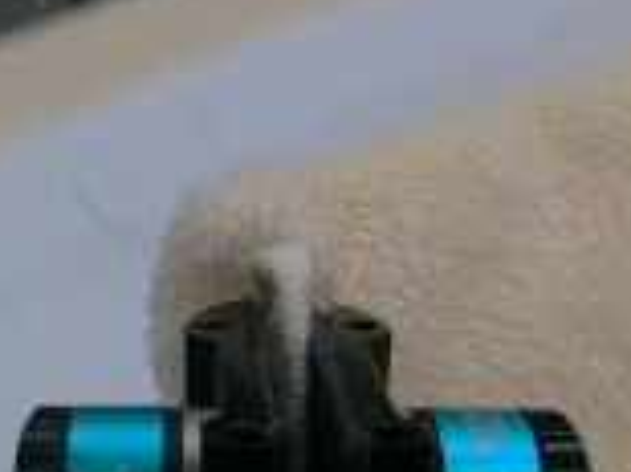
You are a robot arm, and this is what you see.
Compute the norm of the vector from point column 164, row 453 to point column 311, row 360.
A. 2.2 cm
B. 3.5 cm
A.

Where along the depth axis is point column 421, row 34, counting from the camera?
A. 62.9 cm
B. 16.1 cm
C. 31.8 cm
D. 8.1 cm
C.

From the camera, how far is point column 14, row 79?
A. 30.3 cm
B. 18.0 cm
A.

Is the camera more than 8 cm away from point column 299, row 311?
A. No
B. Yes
B.

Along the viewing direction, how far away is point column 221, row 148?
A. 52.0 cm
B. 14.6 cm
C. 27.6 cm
C.

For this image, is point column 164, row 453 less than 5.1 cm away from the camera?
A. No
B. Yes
A.

